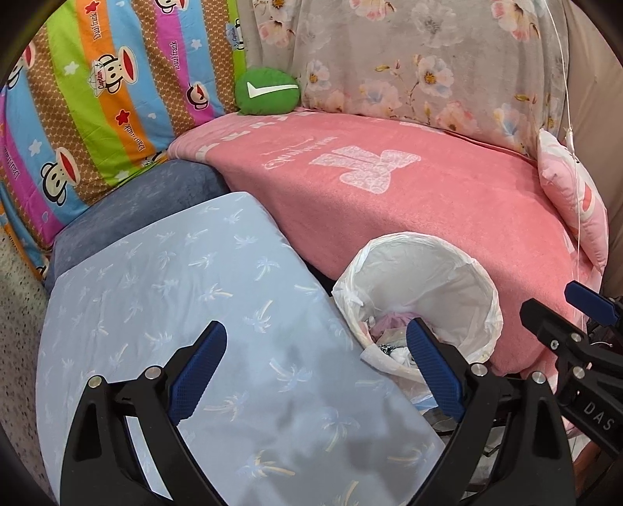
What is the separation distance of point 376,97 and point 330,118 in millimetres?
238

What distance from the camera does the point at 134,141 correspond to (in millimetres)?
715

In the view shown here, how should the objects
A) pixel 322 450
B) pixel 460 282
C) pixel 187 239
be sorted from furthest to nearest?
pixel 187 239
pixel 460 282
pixel 322 450

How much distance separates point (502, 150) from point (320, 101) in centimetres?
89.6

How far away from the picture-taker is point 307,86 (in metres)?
1.02

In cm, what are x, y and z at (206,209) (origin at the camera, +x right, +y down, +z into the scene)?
(-26.6, -10.7, 52.5)

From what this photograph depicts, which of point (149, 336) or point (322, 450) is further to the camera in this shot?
point (149, 336)

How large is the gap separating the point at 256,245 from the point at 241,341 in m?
0.19

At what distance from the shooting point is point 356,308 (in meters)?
0.30

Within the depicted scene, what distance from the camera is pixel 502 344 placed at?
0.35m

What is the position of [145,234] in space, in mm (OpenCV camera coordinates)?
(-417, -49, 474)

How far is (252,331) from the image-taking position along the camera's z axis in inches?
11.74

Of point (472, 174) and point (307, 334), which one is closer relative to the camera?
point (307, 334)

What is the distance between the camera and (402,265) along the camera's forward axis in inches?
16.79

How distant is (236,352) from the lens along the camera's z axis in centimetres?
27.5

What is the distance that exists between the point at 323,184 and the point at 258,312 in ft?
0.99

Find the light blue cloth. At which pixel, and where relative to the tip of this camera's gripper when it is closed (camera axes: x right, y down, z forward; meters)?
(187,311), offset (-0.197, 0.053, 0.189)

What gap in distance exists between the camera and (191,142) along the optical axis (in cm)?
85.3
